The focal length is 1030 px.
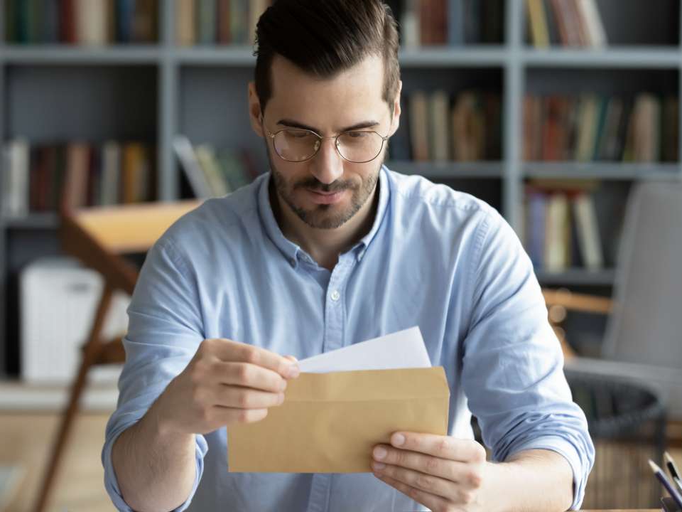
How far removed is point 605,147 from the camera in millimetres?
3864

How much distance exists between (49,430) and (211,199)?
226 centimetres

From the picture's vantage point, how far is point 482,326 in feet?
4.24

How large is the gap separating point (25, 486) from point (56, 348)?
936 mm

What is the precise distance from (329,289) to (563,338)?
88.0 inches

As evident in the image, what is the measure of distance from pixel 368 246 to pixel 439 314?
0.42ft

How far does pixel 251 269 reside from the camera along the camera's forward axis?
4.39 ft

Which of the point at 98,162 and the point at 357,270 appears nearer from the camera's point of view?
the point at 357,270

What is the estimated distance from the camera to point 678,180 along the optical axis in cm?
328

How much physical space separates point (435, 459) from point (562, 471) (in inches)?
8.6

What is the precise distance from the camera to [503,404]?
125cm

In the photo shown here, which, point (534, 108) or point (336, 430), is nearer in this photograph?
point (336, 430)

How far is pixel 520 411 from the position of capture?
123 cm

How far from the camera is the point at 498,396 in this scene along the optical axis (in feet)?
4.11

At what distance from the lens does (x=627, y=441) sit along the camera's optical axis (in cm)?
246

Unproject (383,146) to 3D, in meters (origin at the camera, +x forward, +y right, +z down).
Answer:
(1.24, 0.05, -0.13)

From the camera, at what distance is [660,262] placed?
10.3 ft

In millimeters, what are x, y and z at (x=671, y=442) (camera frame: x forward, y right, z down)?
(2687, 856, 483)

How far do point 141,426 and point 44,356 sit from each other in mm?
2815

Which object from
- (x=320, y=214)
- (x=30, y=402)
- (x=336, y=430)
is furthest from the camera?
(x=30, y=402)

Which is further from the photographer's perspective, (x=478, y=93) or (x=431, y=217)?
(x=478, y=93)

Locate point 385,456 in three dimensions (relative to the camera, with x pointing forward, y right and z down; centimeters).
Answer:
(99, 4, 19)

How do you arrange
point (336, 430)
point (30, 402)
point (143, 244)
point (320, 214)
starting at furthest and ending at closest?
point (30, 402) > point (143, 244) > point (320, 214) > point (336, 430)
